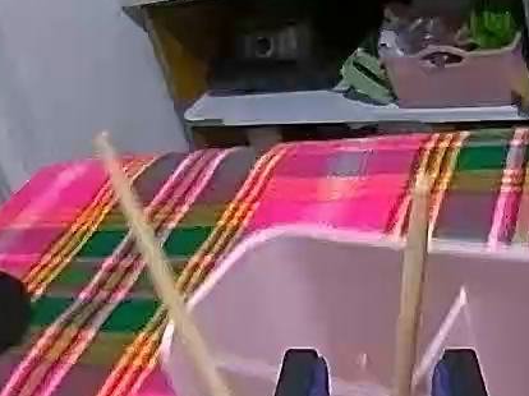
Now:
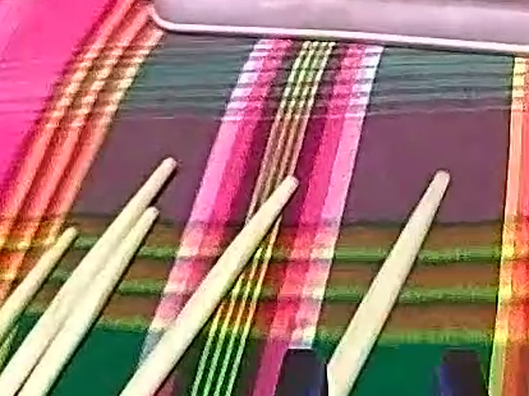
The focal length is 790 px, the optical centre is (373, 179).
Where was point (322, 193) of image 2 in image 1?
out of view
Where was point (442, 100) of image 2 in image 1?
out of view
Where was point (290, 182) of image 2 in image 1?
out of view
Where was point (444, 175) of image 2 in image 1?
out of view
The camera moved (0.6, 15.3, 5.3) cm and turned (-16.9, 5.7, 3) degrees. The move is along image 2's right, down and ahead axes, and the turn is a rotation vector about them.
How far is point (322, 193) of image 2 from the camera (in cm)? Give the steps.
Match in image 1: out of view, so can't triangulate
Estimated depth ~ 18.4 cm
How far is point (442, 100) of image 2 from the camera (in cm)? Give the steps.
Match in image 1: out of view, so can't triangulate
Estimated depth ~ 19.5 cm
